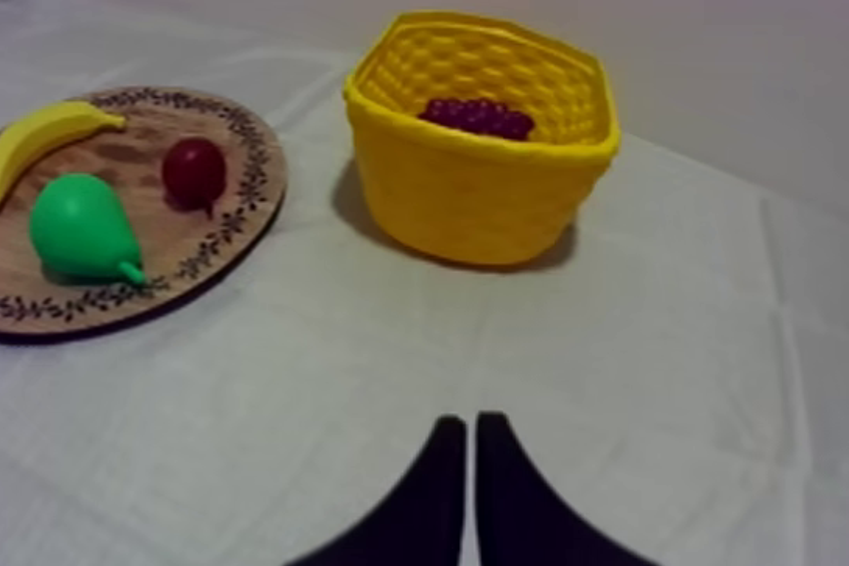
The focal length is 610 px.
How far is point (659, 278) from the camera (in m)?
0.453
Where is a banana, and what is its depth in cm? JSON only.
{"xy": [58, 125], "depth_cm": 39.0}
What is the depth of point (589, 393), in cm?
35.6
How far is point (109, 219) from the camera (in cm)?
30.6
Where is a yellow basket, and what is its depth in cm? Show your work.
Position in the image: (475, 195)
Edge pixels: (345, 89), (593, 186)
Apparent size = √((593 - 345)² + (186 - 89)²) = 266 px
Physical size ≈ 16.4 cm
Depth = focal length · physical size / apparent size = 610 · 16.4 / 266 = 37.6 cm
